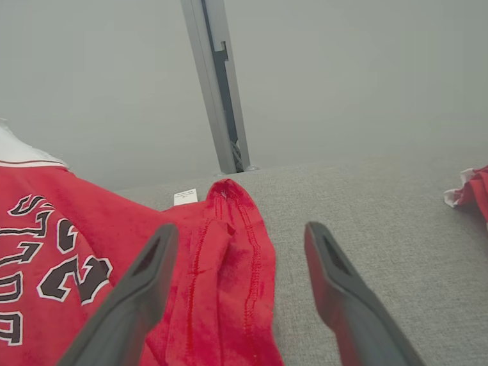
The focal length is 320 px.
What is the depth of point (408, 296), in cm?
19.3
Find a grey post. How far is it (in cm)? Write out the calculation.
Position in the image: (211, 57)
Edge pixels: (195, 62), (233, 54)
Span in the image = √((233 - 195)² + (62 - 54)²) = 39 px
Physical span ≈ 7.4 cm
Distance = focal length · physical span / span in the image = 320 · 7.4 / 39 = 60.7 cm
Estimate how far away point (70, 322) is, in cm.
20.4
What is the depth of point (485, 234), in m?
0.228
